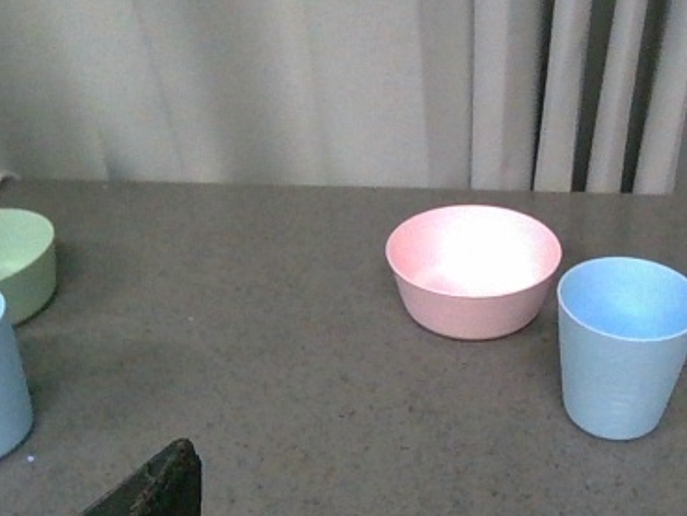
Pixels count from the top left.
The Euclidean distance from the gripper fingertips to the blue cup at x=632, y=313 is 351 mm.
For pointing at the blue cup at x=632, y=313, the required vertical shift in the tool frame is down.
